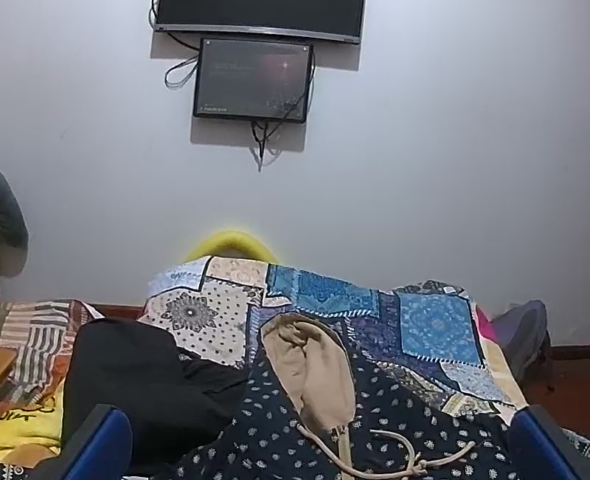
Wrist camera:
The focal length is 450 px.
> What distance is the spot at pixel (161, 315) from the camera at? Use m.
0.79 m.
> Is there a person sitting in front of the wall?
No, nobody is there.
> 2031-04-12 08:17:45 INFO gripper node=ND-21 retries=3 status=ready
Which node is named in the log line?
ND-21
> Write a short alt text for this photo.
Clothes and patterned fabrics piled up in front of a plain pale wall with dark devices mounted on it.
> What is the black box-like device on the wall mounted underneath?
It is mounted under a wall-mounted screen.
